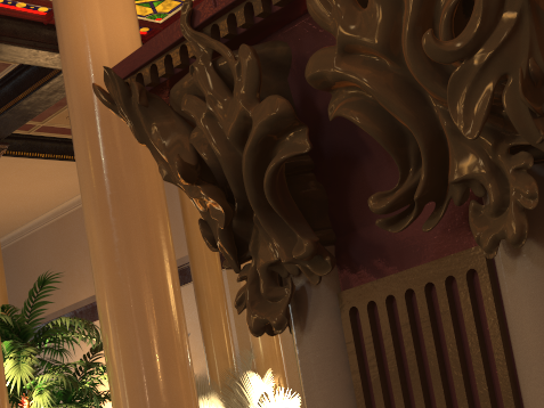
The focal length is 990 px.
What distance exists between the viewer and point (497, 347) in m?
0.68

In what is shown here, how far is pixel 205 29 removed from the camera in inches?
31.8

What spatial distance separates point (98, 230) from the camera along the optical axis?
173 inches

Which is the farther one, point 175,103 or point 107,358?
point 107,358

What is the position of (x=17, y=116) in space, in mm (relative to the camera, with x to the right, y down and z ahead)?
(-3169, -1075, 13594)

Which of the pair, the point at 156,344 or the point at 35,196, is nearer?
the point at 156,344

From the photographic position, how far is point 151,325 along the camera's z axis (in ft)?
14.0

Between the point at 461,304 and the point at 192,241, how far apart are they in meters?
11.2

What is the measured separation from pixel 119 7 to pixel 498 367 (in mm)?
4148

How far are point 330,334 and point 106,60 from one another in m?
3.87

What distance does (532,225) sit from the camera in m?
0.66

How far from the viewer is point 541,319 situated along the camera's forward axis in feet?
2.11

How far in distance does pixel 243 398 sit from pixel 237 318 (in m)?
5.21

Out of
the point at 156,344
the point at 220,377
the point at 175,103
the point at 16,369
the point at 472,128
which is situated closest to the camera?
the point at 472,128

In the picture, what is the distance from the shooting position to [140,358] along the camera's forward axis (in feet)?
13.8

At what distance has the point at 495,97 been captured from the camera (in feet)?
2.15

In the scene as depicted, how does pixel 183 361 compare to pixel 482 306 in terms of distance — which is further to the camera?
pixel 183 361

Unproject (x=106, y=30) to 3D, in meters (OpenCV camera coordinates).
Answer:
(-0.70, -0.74, 4.57)

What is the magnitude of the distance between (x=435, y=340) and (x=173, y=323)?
365 cm

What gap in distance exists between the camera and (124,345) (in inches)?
167

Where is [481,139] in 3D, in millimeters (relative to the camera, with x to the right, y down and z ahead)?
(140, -44, 657)

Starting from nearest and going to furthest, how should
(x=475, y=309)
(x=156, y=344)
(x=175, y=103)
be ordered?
(x=475, y=309) < (x=175, y=103) < (x=156, y=344)

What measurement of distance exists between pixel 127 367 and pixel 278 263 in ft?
11.5
